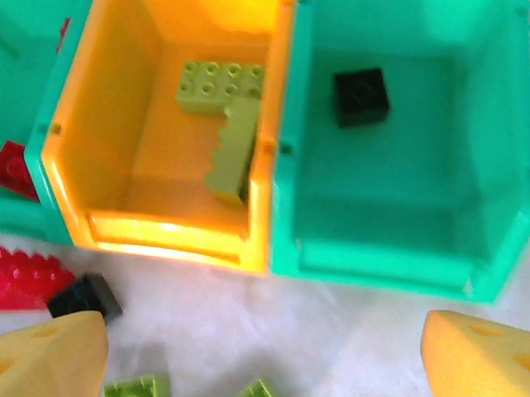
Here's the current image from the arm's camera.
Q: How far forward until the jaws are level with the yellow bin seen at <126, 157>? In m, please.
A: 0.184 metres forward.
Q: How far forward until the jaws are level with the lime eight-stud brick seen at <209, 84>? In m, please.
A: 0.203 metres forward.
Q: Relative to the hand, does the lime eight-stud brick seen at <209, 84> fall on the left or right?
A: My answer: left.
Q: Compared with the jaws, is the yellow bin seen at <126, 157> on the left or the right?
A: I'm going with left.
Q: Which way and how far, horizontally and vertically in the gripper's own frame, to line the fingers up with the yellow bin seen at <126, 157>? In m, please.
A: It's 0.093 metres left and 0.031 metres down.
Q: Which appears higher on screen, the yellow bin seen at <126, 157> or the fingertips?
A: The yellow bin seen at <126, 157> is higher in the shot.
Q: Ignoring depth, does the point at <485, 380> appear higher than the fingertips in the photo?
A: No.
